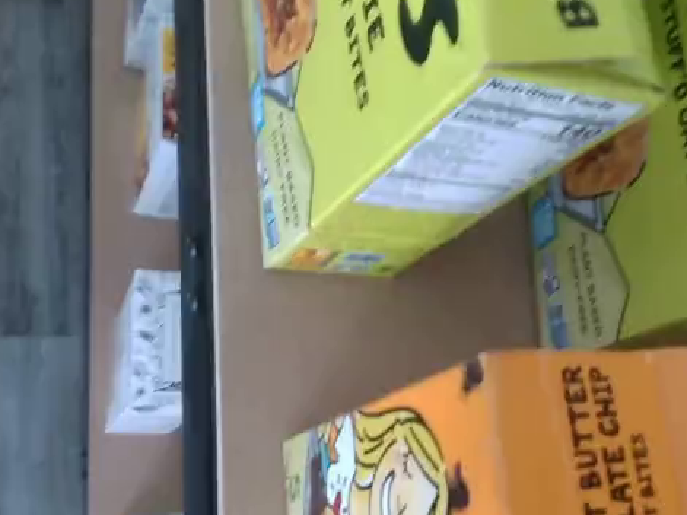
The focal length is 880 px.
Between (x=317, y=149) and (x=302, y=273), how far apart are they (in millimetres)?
65

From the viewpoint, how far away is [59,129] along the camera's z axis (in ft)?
3.459

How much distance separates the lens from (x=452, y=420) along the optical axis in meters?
0.168

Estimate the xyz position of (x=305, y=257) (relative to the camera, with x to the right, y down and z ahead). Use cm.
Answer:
(-1.3, 0.0, 29.6)

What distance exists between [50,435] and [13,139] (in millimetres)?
339

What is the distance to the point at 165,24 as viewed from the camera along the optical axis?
836 millimetres

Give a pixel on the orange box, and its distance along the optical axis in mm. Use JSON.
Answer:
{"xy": [546, 490], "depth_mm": 151}

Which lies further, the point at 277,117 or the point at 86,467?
the point at 86,467

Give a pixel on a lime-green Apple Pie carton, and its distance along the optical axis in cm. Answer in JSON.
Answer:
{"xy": [414, 82], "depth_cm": 20.5}

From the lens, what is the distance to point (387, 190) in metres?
0.239

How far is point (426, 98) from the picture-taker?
0.657ft

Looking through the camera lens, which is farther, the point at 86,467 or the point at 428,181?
the point at 86,467

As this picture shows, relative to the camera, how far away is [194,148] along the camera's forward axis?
1.134 ft

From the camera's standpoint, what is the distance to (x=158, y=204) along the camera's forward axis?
0.945 m

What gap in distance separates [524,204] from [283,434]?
0.138 m

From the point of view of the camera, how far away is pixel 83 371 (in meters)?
0.978

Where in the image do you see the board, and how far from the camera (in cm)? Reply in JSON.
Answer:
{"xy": [343, 343], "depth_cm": 30.9}

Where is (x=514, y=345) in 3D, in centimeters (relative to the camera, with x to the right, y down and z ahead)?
(6.5, 3.3, 33.3)

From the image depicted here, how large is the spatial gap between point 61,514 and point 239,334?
2.356 ft

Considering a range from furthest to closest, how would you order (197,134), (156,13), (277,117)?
(156,13), (197,134), (277,117)
